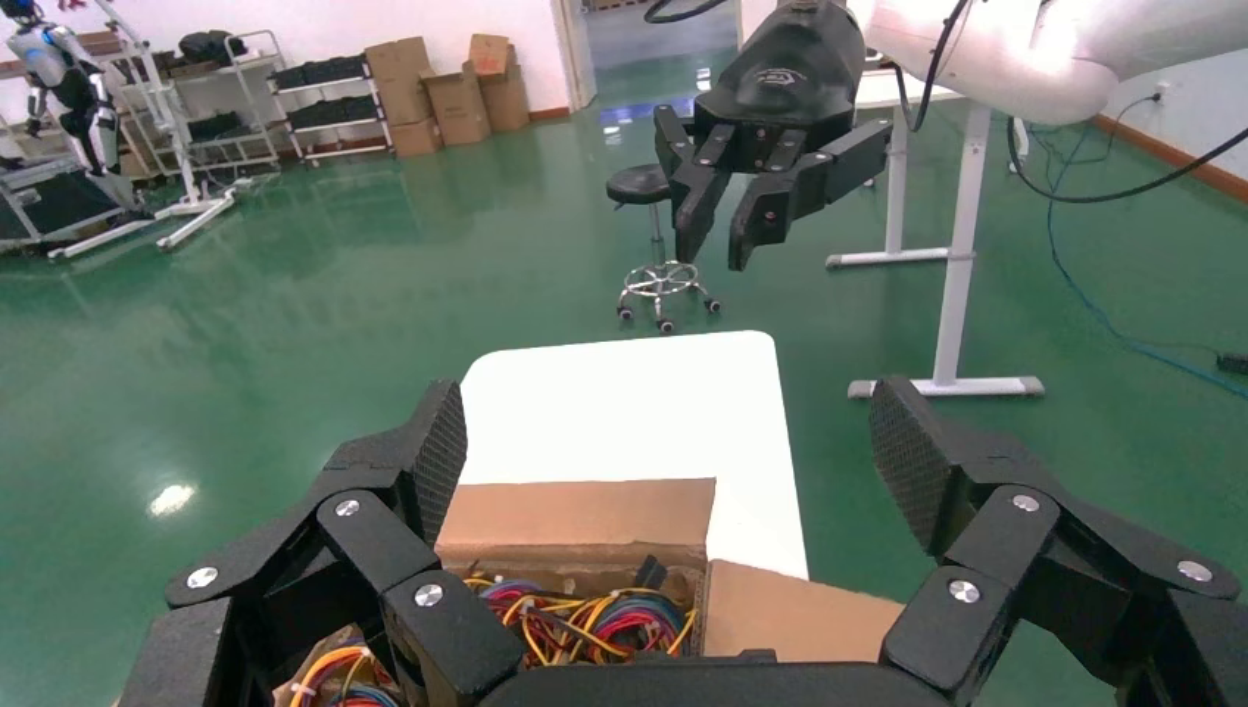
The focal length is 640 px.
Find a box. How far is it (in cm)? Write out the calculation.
Location: (452, 89)
Endpoints: (434, 112), (481, 96)
Span in the image = √((481 - 434)² + (112 - 96)²) = 50 px
Physical span ≈ 41.5 cm
Depth = focal length · physical span / span in the image = 640 · 41.5 / 50 = 531.2 cm
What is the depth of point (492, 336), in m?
2.71
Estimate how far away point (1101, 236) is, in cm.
269.4
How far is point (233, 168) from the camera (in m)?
5.37
